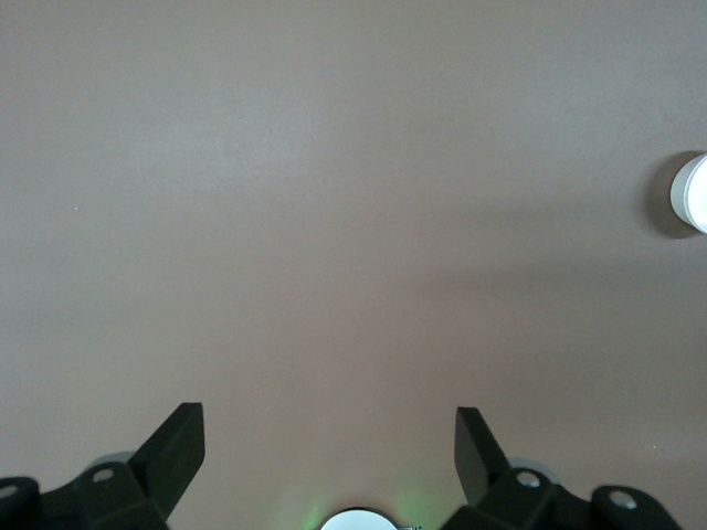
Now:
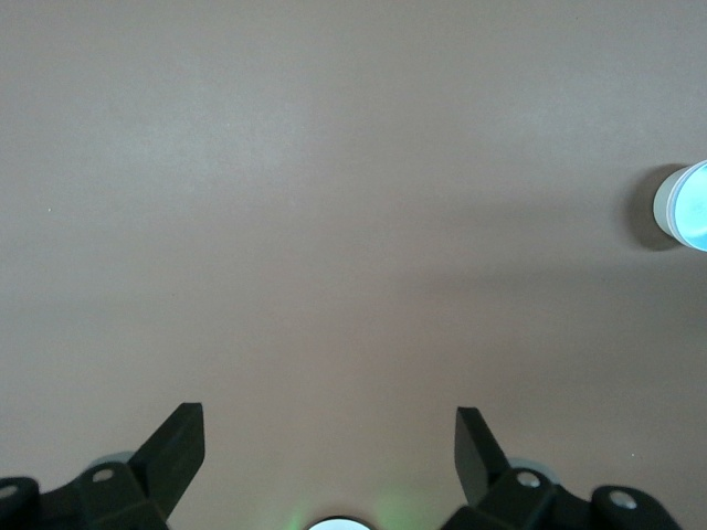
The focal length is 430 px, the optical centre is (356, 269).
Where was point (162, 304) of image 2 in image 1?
[184, 298]
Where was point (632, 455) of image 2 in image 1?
[654, 448]
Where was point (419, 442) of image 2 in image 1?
[437, 434]
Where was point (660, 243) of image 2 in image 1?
[679, 231]
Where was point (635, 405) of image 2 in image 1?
[657, 397]
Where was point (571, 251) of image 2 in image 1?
[588, 241]
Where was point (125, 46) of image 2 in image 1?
[146, 48]
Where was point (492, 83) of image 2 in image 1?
[505, 74]
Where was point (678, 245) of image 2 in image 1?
[698, 233]
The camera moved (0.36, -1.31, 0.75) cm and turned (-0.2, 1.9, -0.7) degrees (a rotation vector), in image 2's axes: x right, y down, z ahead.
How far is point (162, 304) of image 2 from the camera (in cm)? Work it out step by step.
Same point in image 1: (184, 298)
Lens distortion: small
Corrected for the turn = (184, 298) rotated by (0.2, -1.9, 0.7) degrees = (167, 295)
Parallax in y = 295 − 304 = -9 px, too small to triangulate
Depth by eye ≈ 62.6 cm
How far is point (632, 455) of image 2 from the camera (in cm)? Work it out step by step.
Same point in image 1: (654, 448)
Lens distortion: small
Corrected for the turn = (654, 448) rotated by (0.2, -1.9, 0.7) degrees = (631, 446)
Parallax in y = 446 − 455 = -9 px, too small to triangulate
Depth by eye ≈ 66.8 cm
